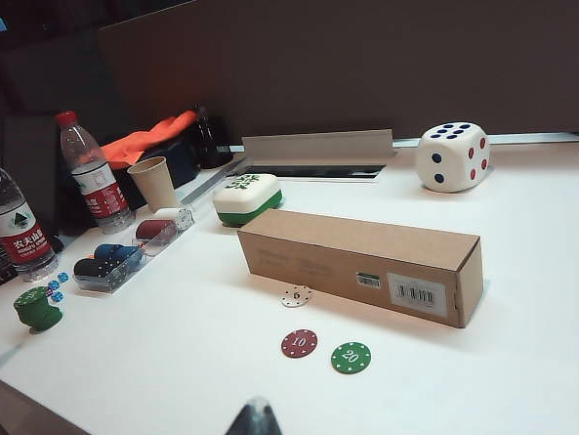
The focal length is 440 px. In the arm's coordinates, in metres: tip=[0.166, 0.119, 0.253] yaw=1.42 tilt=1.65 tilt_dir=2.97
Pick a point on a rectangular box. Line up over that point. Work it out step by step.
Rectangular box: at (361, 258)
Where the gripper would land: below the picture
Error right in the picture ≈ 0.029 m
Error up in the picture ≈ 0.333 m
Picture right, in the arm's axes = (cos(yaw), sin(yaw)) = (cos(1.42), sin(1.42)) = (0.150, 0.989)
Picture up, in the arm's axes = (-sin(yaw), cos(yaw)) = (-0.989, 0.150)
Move = error right × picture right + error up × picture up = 0.029 × (0.150, 0.989) + 0.333 × (-0.989, 0.150) = (-0.325, 0.079) m
New position = tip + move = (0.166, 0.119) + (-0.325, 0.079) = (-0.159, 0.198) m
Distance to move = √((-0.325)² + 0.079²) = 0.334 m
Already lined up (within 0.02 m)? 0.334 ≥ 0.02, so no
